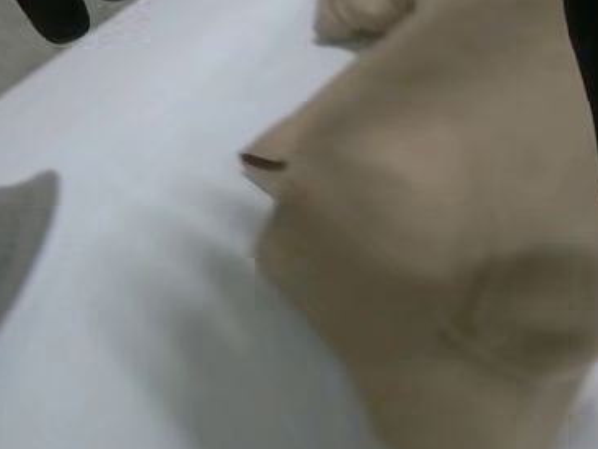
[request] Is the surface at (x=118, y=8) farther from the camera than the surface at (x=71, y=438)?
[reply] Yes.
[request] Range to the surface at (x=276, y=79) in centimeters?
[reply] It's 36.0 cm away.
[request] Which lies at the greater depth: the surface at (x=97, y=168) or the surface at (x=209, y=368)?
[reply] The surface at (x=97, y=168) is further.
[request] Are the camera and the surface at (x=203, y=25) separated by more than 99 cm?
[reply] No.
